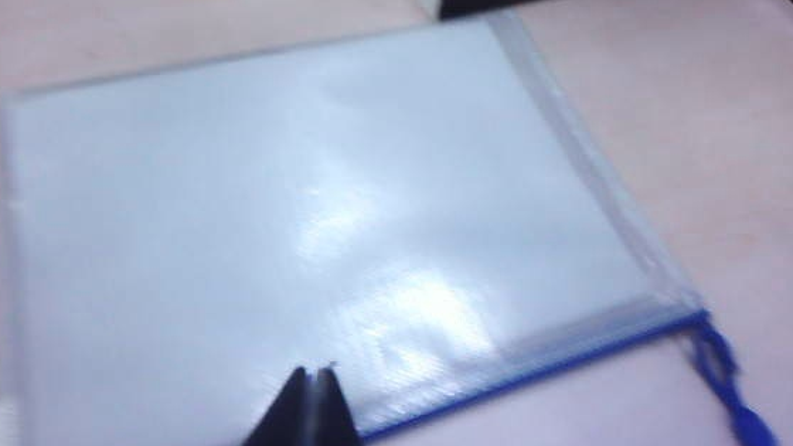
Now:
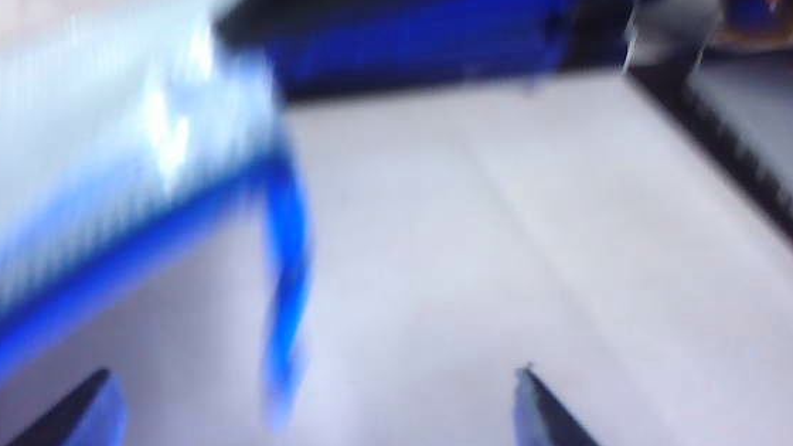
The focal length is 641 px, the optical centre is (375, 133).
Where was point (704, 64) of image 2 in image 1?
out of view
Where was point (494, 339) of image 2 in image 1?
[683, 217]
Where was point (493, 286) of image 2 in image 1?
[671, 172]
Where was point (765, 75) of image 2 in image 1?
out of view
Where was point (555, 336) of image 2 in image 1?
[731, 210]
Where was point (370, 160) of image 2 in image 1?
[536, 65]
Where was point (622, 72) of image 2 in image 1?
out of view
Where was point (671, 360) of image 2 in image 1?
out of view
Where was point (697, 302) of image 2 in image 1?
out of view
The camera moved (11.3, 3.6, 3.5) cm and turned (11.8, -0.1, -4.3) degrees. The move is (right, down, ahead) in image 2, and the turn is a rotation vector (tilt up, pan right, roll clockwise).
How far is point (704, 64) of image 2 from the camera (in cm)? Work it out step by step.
Match in image 1: out of view, so can't triangulate
Depth: about 51.8 cm
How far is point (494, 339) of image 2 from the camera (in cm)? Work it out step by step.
Match in image 1: (683, 217)
Lens distortion: small
Corrected for the turn = (683, 217) rotated by (-11.8, 0.1, 4.3) degrees = (688, 382)
Parallax in x = 688 - 494 = 194 px
Pixels from centre = 688 - 375 = 313 px
Depth = (focal length * move right - pixels from centre * move ahead) / parallax = (641 * 11.3 - 313 * 3.5) / 194 = (7243.3 - 1095.5) / 194 = 6147.8 / 194 = 31.7 cm
